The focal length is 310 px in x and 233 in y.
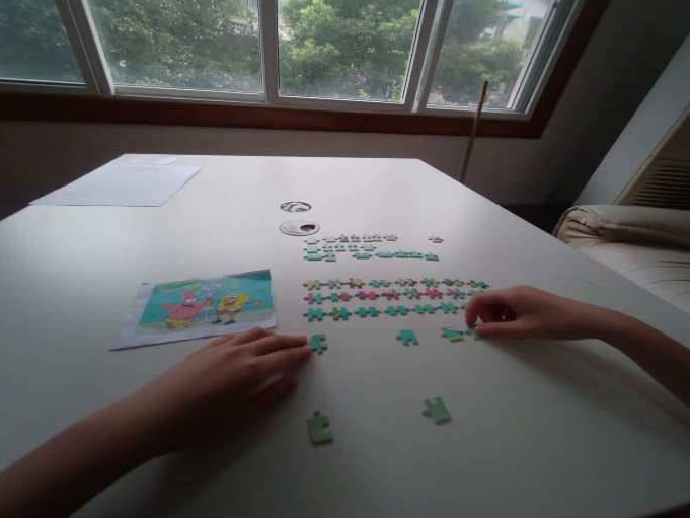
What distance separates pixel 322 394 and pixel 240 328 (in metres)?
0.116

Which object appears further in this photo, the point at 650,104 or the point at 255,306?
the point at 650,104

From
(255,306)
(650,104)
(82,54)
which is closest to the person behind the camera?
(255,306)

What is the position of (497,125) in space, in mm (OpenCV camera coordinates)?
(893, -1024, 1650)

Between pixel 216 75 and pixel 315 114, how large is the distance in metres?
6.220

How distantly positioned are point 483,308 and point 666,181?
1896mm

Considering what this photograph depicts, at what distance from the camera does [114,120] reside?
134.5cm

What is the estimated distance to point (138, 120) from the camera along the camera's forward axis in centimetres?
134.0

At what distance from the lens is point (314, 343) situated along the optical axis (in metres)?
0.329

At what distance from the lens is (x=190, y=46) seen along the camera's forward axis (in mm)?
5660

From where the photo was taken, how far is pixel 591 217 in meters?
1.316

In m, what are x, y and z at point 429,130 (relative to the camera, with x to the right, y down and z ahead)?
(0.456, -0.909, 1.527)

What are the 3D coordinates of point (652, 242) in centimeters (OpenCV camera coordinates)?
(123.1, -9.3, 123.8)

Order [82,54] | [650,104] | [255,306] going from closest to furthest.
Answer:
1. [255,306]
2. [82,54]
3. [650,104]

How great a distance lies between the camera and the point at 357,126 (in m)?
1.455

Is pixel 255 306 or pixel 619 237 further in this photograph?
pixel 619 237

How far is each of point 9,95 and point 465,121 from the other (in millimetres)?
2140

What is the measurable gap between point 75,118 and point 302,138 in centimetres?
105.0

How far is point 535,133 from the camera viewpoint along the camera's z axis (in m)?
1.756

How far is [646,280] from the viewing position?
1.094 metres

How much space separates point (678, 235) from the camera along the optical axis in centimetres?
124.3

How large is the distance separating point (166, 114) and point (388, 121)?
3.461 ft
